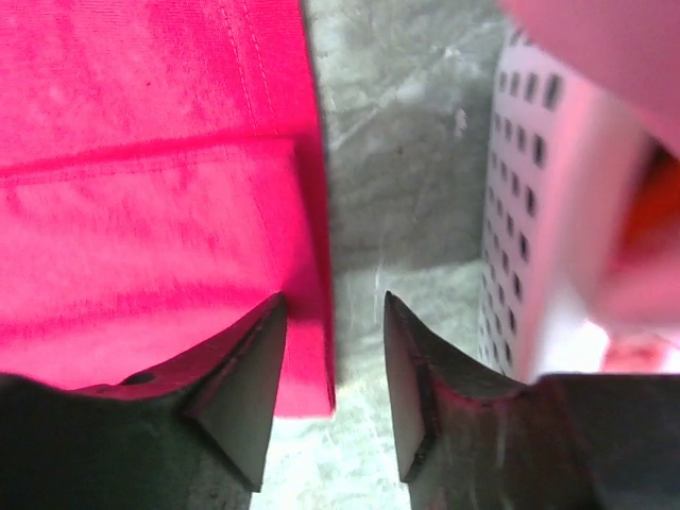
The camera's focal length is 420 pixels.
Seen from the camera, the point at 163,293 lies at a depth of 0.151 metres.
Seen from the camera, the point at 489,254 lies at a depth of 0.136 metres.
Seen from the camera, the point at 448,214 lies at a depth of 0.153 metres.
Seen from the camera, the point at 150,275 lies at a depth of 0.148 metres.
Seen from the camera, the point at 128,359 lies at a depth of 0.165 metres.
